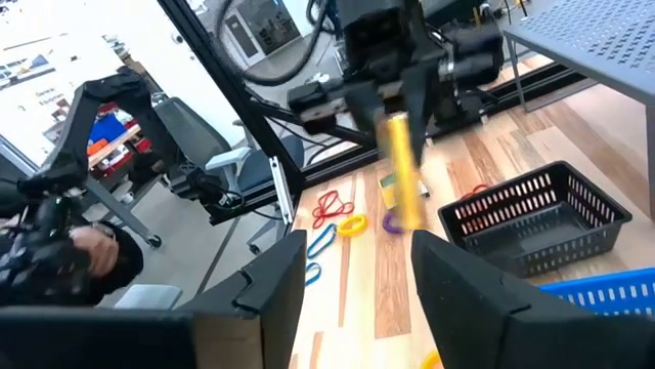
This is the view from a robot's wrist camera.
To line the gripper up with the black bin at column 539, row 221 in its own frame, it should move 24.4 cm to the right and 12.4 cm down.
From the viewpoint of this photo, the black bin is 39.6 cm away.
